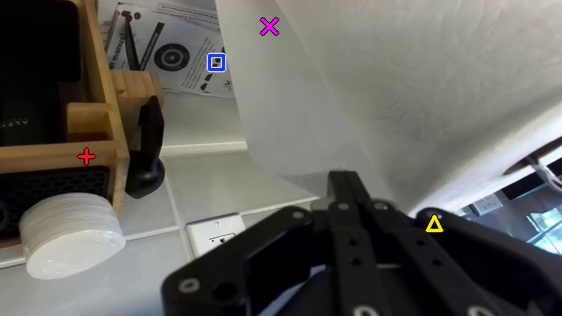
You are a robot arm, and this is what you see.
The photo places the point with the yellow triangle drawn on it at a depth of 11.6 cm.
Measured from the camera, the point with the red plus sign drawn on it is 22.6 cm away.
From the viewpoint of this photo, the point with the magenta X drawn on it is 18.1 cm away.
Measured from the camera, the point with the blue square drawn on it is 44.5 cm away.
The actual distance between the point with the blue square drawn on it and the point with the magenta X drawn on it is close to 28.4 cm.
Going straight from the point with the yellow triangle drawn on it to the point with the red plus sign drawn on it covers 22.3 cm.
